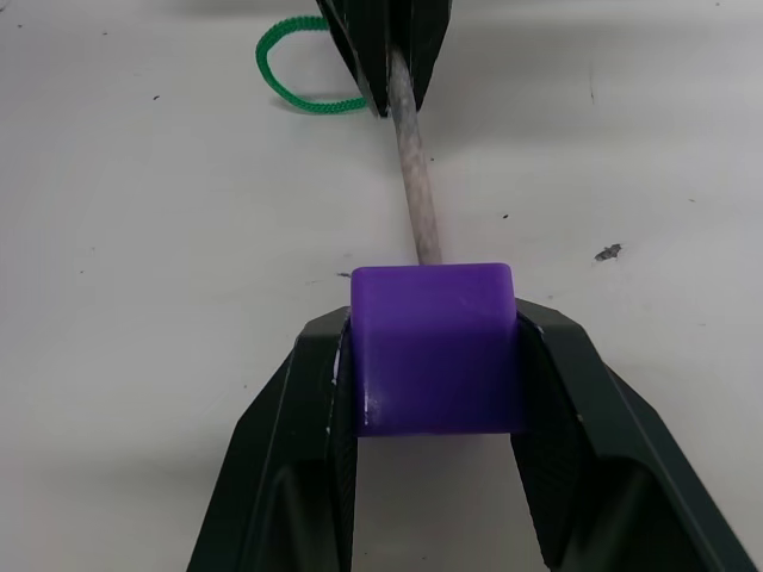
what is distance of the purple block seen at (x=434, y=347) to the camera 7.8 centimeters
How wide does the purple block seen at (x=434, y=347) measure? 2.8 centimeters
